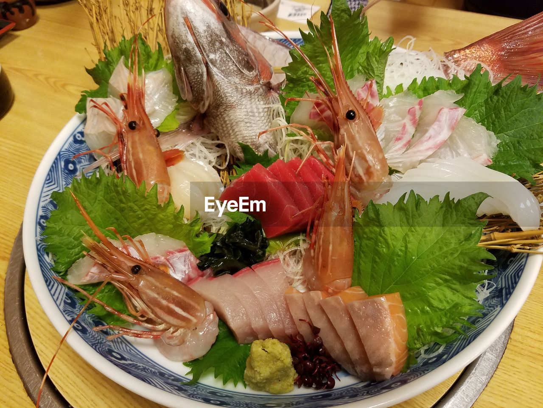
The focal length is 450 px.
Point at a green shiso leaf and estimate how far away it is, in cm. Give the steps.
Position in the image: (115, 214)
Endpoints: (50, 217), (200, 221)
Size in the image = √((200 − 50)² + (221 − 217)²) = 150 px
Actual size ≈ 8.7 cm
Depth = focal length × actual size ÷ size in the image = 450 × 8.7 ÷ 150 = 26.1 cm
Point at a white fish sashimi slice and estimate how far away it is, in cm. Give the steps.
Position in the image: (429, 139)
Endpoints: (396, 169), (463, 108)
Size in the image = √((463 − 396)² + (169 − 108)²) = 91 px
Actual size ≈ 5.4 cm
Depth = focal length × actual size ÷ size in the image = 450 × 5.4 ÷ 91 = 26.7 cm
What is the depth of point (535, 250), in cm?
23.2
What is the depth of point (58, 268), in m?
0.250
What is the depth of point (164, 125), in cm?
32.0
